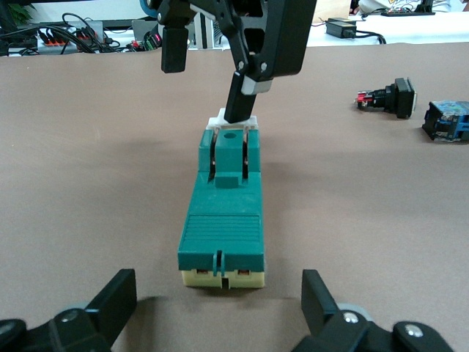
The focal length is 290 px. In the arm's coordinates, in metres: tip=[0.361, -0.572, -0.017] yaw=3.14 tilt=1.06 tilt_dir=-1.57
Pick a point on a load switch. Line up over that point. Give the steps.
Load switch: pixel (223, 213)
Spot straight below the gripper: (218, 286)
Gap right in the image: about 0.004 m
Gap up in the image: about 0.020 m
Image right, in the arm's axes = (cos(yaw), sin(yaw)) = (cos(3.14), sin(3.14)) = (-1.000, 0.002)
Image up, in the arm's axes = (-sin(yaw), cos(yaw)) = (-0.002, -1.000)
Move = gap right * image right + gap up * image up = 0.004 * (-1.000, 0.002) + 0.020 * (-0.002, -1.000) = (-0.004, -0.020) m
Goal = tip + move = (0.361, -0.572) + (-0.004, -0.020) = (0.357, -0.592) m
Distance to move = sqrt((-0.004)^2 + (-0.020)^2) = 0.02040 m
Lined up to begin with (within 0.02 m)? 0.02040 >= 0.02, so no
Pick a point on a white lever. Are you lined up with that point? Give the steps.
White lever: pixel (251, 123)
Spot straight below the gripper: (218, 286)
Gap right in the image: about 0.024 m
Gap up in the image: about 0.101 m
Image right, in the arm's axes = (cos(yaw), sin(yaw)) = (cos(3.14), sin(3.14)) = (-1.000, 0.002)
Image up, in the arm's axes = (-sin(yaw), cos(yaw)) = (-0.002, -1.000)
Move = gap right * image right + gap up * image up = 0.024 * (-1.000, 0.002) + 0.101 * (-0.002, -1.000) = (-0.024, -0.101) m
Goal = tip + move = (0.361, -0.572) + (-0.024, -0.101) = (0.337, -0.673) m
Distance to move = sqrt((-0.024)^2 + (-0.101)^2) = 0.104 m
Lined up (within 0.02 m)? 0.104 >= 0.02, so no
